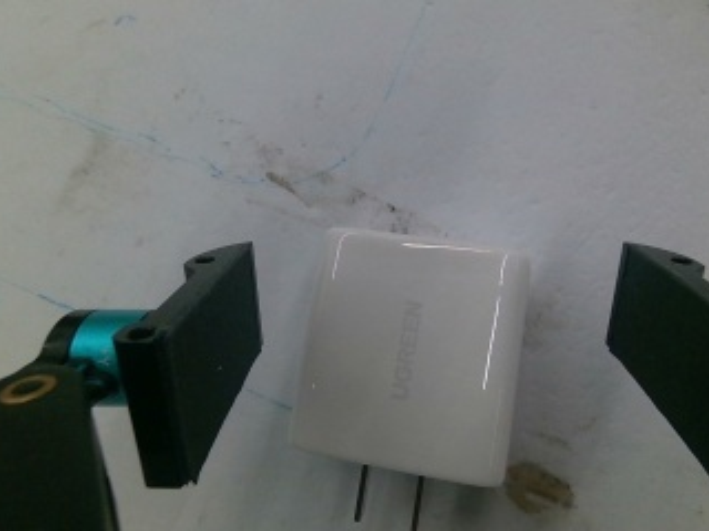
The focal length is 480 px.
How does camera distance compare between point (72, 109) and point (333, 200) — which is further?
point (72, 109)

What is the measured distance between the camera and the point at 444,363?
0.332 ft

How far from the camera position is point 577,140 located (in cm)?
12.7

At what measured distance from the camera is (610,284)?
0.120 meters

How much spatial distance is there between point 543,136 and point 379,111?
4.7cm

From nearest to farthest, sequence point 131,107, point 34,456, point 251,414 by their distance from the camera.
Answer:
point 34,456, point 251,414, point 131,107

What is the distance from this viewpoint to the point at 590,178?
125mm

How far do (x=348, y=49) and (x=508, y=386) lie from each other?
0.350 feet

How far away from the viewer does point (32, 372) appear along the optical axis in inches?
2.72

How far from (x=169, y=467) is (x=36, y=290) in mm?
110

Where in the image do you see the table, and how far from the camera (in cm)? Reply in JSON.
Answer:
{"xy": [588, 122], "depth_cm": 12.7}

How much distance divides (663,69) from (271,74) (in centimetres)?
11.3

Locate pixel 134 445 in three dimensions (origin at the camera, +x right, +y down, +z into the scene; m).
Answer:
(-0.058, 0.048, 0.131)

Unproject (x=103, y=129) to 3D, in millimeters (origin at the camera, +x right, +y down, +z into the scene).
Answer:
(-78, -43, 156)

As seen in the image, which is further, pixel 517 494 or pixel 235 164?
pixel 235 164

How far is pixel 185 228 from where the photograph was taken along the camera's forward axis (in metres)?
0.146

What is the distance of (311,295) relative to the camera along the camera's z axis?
13.5cm

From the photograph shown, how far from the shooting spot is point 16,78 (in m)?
0.165
